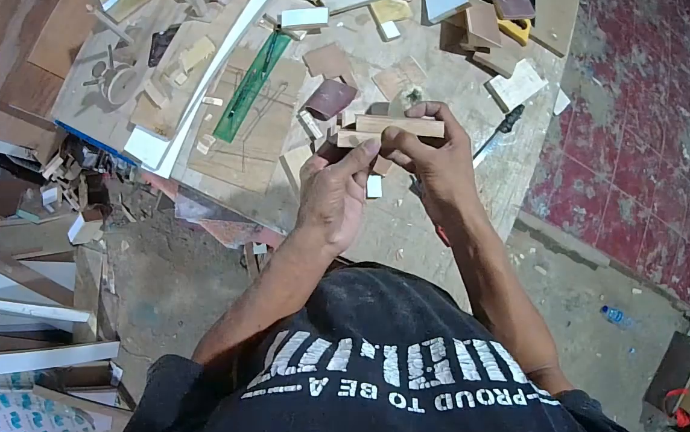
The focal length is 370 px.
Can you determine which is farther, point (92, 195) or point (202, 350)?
point (92, 195)

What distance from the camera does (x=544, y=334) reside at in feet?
1.219

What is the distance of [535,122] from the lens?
2.433 ft

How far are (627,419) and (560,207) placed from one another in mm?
1489

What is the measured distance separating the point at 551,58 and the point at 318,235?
0.757 m

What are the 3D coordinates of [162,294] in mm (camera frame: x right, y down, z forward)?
(-786, 333, 1440)

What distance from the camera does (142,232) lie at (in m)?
1.446

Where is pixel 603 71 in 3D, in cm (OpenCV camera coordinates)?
(121.1, -68.7, 133.8)

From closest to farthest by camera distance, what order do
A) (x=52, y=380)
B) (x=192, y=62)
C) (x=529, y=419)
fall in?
(x=529, y=419) → (x=192, y=62) → (x=52, y=380)

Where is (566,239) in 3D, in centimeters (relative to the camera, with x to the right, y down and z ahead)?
(92.1, 9.1, 134.8)

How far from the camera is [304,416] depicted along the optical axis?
205 mm

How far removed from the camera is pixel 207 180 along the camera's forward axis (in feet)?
2.355

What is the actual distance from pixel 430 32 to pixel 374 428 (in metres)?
0.776

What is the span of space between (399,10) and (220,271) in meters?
1.183

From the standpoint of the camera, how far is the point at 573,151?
134.9 cm

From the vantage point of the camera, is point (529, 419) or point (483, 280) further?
point (483, 280)

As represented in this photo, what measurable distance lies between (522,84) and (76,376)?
197.6 cm

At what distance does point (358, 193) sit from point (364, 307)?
12.8 centimetres

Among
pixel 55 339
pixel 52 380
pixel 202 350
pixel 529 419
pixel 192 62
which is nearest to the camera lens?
pixel 529 419

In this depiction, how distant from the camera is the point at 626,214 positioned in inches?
53.56

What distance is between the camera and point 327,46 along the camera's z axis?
2.395 ft

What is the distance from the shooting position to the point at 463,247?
1.272 ft

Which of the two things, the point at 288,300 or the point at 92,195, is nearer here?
the point at 288,300
